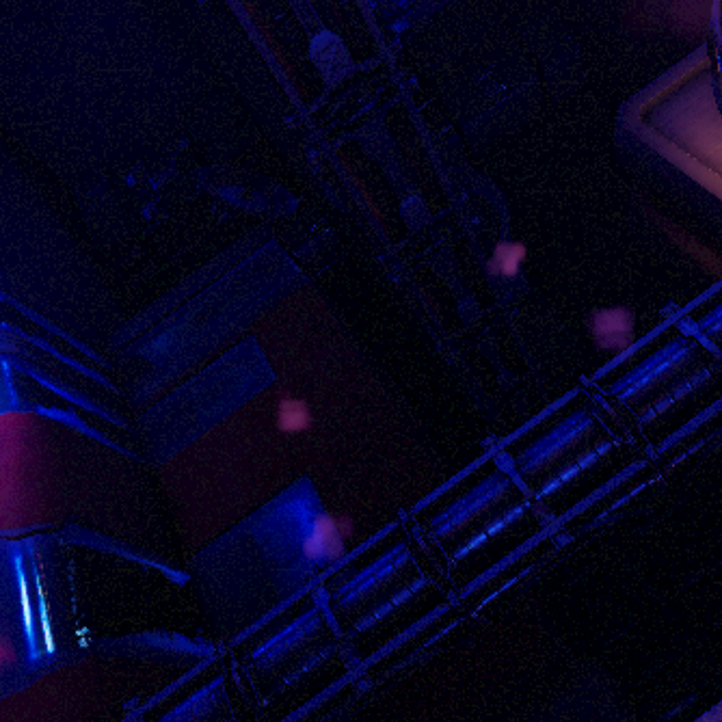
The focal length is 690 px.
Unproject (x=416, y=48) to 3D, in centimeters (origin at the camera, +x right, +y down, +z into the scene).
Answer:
(471, -2491, 5583)

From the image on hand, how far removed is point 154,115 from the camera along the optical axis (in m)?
63.1

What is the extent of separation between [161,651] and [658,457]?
1852 centimetres

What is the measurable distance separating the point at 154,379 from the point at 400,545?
23421 mm

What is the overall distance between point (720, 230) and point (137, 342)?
2868 cm

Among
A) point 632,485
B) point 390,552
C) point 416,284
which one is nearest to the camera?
point 632,485

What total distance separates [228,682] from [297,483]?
1401cm

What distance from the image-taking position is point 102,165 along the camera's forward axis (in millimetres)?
64225

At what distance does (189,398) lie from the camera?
3431 centimetres

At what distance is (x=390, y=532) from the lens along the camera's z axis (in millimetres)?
15272

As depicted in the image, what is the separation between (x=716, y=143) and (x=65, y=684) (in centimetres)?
2795

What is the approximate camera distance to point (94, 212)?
6101 centimetres

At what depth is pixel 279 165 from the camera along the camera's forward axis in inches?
2241

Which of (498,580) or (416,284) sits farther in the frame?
(416,284)

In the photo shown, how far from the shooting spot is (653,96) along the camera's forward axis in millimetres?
26614

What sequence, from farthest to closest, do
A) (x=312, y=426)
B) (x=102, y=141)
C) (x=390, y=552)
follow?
(x=102, y=141) > (x=312, y=426) > (x=390, y=552)

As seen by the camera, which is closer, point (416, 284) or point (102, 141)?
point (416, 284)

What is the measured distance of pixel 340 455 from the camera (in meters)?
28.7

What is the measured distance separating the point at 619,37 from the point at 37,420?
46116 millimetres

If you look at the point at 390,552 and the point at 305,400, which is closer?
the point at 390,552

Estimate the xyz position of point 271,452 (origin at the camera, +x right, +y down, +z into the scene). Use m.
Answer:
(-3.70, 4.01, 30.30)

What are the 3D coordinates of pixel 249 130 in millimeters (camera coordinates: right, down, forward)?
(-8624, -18482, 57569)

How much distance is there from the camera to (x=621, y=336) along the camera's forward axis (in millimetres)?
39459
